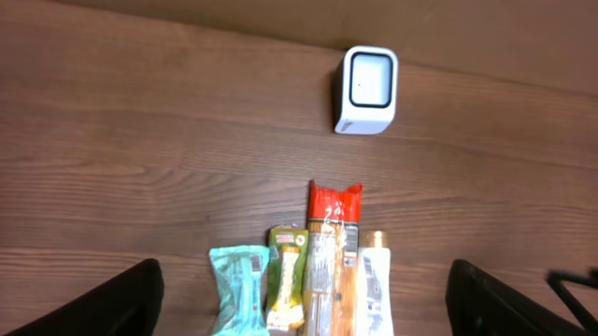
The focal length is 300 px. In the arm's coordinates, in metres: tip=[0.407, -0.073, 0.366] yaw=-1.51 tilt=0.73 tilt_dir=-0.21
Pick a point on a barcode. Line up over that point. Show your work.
Barcode: at (351, 234)
Where the gripper would land: (242, 250)
Gap right in the picture ≈ 0.160 m
Gap up in the picture ≈ 0.023 m
Picture right, in the arm's axes = (cos(yaw), sin(yaw)) = (cos(-1.51), sin(-1.51)) = (0.061, -0.998)
Picture up, in the arm's axes = (-sin(yaw), cos(yaw)) = (0.998, 0.061)
Move = gap right · picture right + gap up · picture up = 0.160 · (0.061, -0.998) + 0.023 · (0.998, 0.061) = (0.033, -0.158) m
New position = tip + move = (0.407, -0.073) + (0.033, -0.158) = (0.440, -0.231) m
Length of the move = √(0.033² + (-0.158)²) = 0.161 m
Already lined up (within 0.02 m)? 0.161 ≥ 0.02, so no
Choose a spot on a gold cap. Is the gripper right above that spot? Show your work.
Gold cap: at (372, 238)
Where the gripper would land: (242, 250)
Gap right in the picture ≈ 0.187 m
Gap up in the picture ≈ 0.019 m
Picture right, in the arm's axes = (cos(yaw), sin(yaw)) = (cos(-1.51), sin(-1.51)) = (0.061, -0.998)
Picture up, in the arm's axes = (-sin(yaw), cos(yaw)) = (0.998, 0.061)
Move = gap right · picture right + gap up · picture up = 0.187 · (0.061, -0.998) + 0.019 · (0.998, 0.061) = (0.030, -0.185) m
New position = tip + move = (0.407, -0.073) + (0.030, -0.185) = (0.437, -0.258) m
Length of the move = √(0.030² + (-0.185)²) = 0.187 m
Lined up (within 0.02 m)? 0.187 ≥ 0.02, so no
